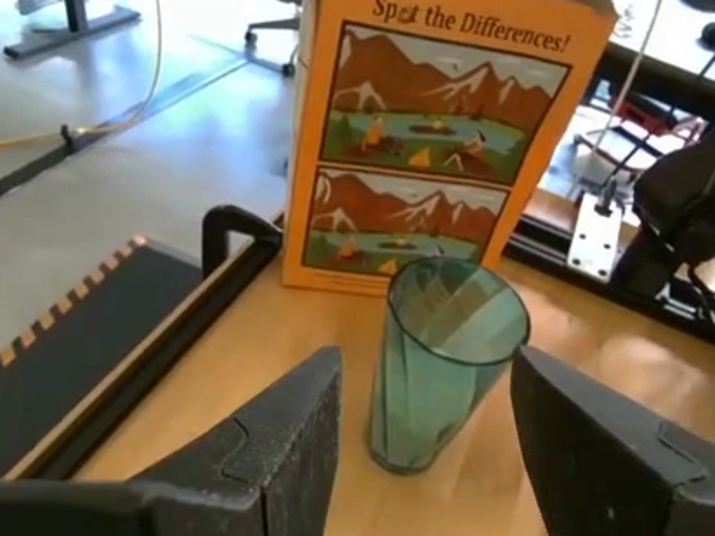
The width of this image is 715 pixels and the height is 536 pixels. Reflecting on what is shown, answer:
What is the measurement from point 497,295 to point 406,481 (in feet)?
0.54

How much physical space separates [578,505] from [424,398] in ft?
0.90

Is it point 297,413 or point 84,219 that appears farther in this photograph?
point 84,219

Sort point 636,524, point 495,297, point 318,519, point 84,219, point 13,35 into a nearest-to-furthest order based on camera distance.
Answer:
point 636,524, point 318,519, point 495,297, point 84,219, point 13,35

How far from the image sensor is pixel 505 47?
38.1cm

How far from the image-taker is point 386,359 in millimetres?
355

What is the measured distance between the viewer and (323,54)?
15.08 inches

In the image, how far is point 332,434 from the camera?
3.65 inches

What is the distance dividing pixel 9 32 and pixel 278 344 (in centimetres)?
286.5

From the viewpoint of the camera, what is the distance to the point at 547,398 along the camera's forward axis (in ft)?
0.28

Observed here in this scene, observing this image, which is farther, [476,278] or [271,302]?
[271,302]

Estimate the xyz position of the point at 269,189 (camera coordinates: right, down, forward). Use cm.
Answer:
(-32.4, -28.9, 209.6)

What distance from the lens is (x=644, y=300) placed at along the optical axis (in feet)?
2.00

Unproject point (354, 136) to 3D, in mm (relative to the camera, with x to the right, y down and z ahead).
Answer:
(-2, -100, 429)

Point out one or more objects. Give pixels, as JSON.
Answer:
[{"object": "glass", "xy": [446, 368]}]

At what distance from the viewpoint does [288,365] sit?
0.48 m

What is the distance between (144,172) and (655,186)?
184.6 centimetres

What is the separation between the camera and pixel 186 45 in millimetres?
2851
